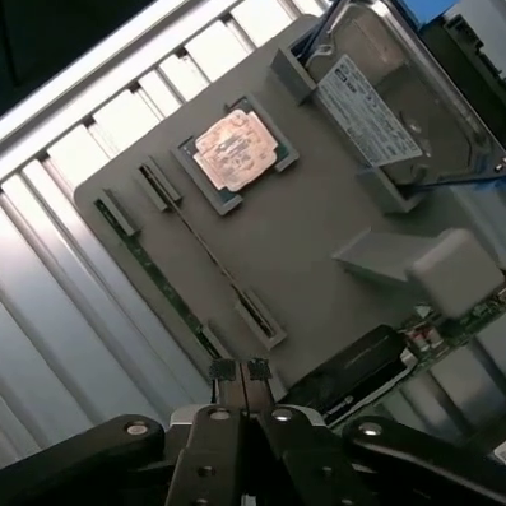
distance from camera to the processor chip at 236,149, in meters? About 0.325 m.
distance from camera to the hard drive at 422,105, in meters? About 0.213 m.
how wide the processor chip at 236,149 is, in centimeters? It measures about 4.9 cm.
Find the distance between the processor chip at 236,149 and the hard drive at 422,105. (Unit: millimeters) About 134 mm.
